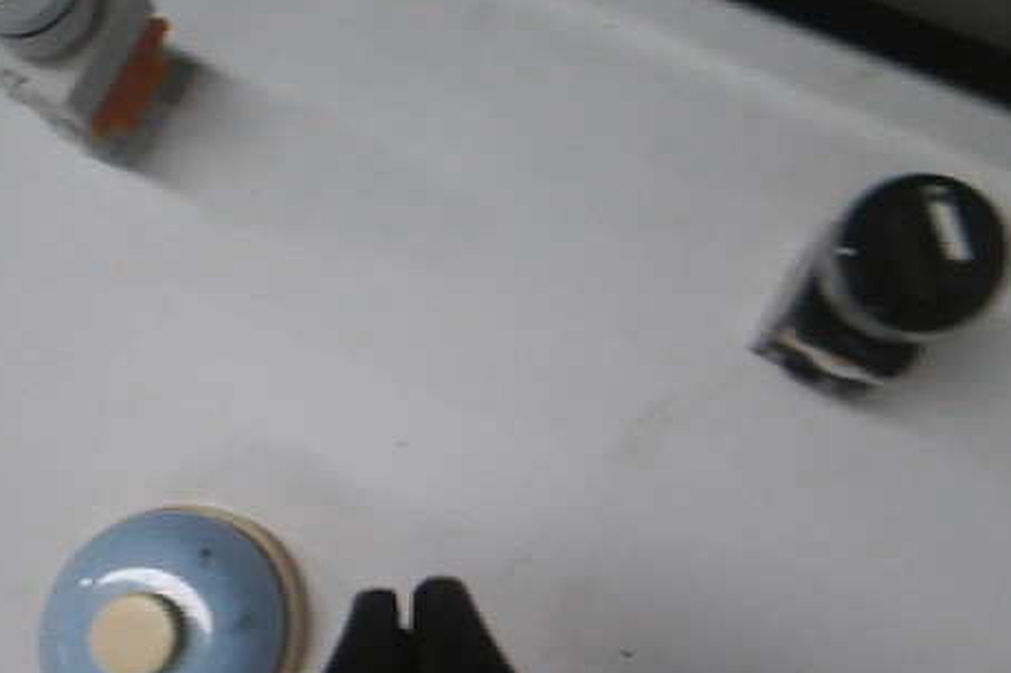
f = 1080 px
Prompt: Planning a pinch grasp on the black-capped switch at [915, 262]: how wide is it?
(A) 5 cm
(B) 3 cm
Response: (B)

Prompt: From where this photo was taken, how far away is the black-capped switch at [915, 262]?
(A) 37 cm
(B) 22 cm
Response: (B)

